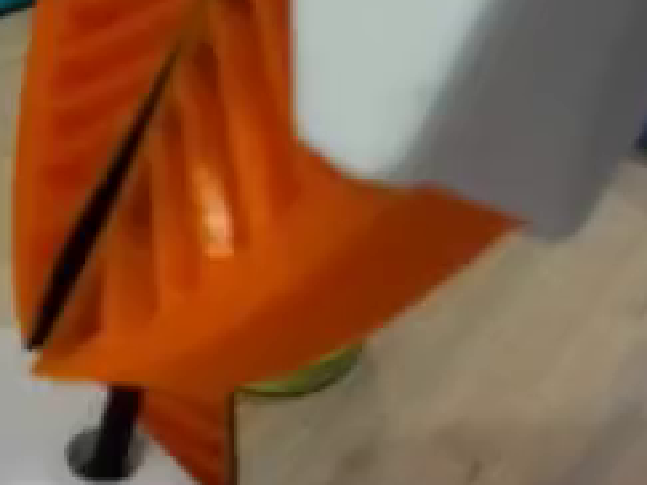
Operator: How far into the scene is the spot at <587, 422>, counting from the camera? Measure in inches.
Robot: Maybe 16.0 inches.
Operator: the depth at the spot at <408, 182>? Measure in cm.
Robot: Roughly 9.7 centimeters.
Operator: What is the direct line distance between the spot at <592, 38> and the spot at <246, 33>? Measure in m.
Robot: About 0.044 meters apart.
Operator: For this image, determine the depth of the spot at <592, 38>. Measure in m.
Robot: 0.102 meters, roughly.
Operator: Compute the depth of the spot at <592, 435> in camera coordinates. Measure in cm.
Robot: Its depth is about 39.9 centimeters.
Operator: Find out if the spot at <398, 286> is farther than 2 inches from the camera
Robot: yes
